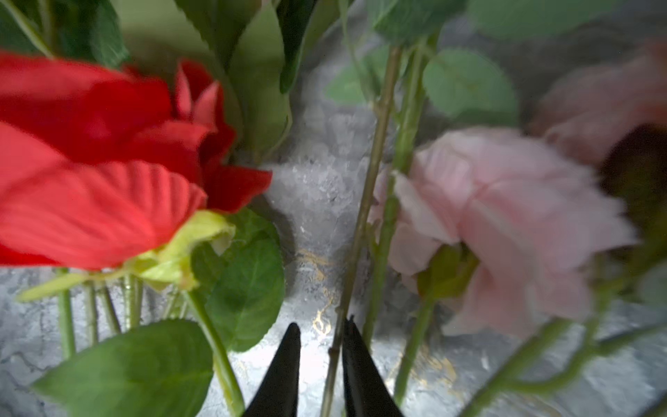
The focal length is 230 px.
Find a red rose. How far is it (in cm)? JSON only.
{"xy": [112, 168], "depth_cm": 5.2}
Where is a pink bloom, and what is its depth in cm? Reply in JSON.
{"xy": [492, 191], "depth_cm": 6.4}
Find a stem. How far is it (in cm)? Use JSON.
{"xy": [346, 294], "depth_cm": 11.7}
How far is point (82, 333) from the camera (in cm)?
15.9
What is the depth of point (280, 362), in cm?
7.2
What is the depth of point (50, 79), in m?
0.049
